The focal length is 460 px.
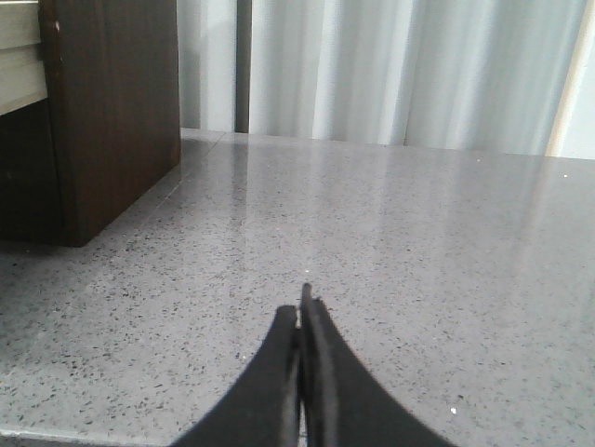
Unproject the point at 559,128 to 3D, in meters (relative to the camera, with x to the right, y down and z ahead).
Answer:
(0.421, -0.133, 0.735)

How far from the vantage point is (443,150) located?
76.8 centimetres

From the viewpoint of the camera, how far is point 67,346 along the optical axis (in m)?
0.25

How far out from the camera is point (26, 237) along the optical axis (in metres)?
0.35

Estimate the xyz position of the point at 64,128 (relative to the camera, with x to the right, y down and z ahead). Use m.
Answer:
(-0.160, -0.058, 0.322)

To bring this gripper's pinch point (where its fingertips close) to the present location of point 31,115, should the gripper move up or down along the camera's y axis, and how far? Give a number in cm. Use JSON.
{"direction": "up", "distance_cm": 9.8}

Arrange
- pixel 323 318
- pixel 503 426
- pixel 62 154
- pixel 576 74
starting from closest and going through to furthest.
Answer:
pixel 323 318
pixel 503 426
pixel 62 154
pixel 576 74

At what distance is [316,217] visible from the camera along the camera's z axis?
0.45m

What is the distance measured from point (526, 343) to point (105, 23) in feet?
1.23

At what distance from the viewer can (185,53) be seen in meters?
0.74

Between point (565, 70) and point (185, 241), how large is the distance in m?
0.64

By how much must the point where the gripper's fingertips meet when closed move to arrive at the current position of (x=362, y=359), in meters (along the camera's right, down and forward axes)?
(0.035, 0.051, 0.143)

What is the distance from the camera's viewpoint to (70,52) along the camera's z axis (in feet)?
1.03

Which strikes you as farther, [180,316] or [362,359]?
[180,316]

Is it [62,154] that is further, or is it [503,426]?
[62,154]

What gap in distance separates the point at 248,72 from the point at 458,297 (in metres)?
0.54

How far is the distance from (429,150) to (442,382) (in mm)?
569

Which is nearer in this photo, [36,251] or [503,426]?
[503,426]

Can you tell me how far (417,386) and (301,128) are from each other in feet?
1.91

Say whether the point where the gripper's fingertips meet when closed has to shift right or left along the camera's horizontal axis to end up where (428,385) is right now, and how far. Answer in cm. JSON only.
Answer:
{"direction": "right", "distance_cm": 6.8}

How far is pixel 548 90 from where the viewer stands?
0.72 meters

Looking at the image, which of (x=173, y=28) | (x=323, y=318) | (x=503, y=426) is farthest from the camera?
(x=173, y=28)

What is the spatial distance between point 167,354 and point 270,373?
18.9 centimetres

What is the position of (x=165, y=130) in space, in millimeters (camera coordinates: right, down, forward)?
(-146, -93, 521)

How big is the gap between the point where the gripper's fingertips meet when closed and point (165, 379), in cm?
14.7

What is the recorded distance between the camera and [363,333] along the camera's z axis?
0.922ft

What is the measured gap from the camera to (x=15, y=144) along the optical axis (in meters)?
0.32
